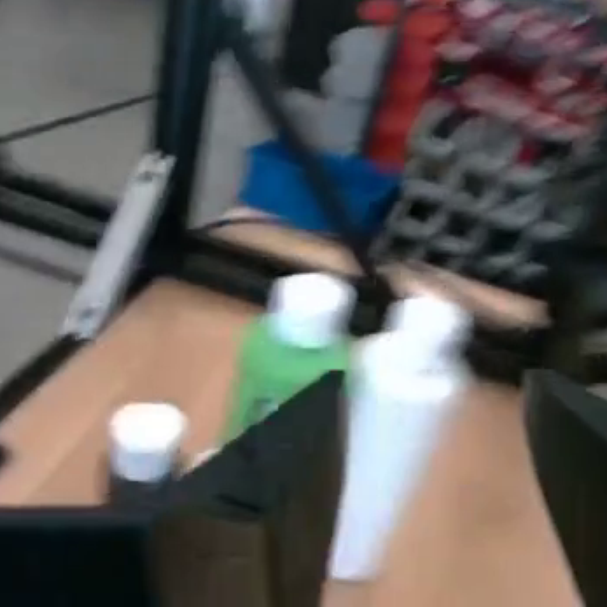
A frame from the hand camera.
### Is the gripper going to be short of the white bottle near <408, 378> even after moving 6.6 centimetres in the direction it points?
yes

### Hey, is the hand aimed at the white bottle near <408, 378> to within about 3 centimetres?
no

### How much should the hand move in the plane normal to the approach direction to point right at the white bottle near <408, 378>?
right: 0.2 centimetres / down: 6.4 centimetres

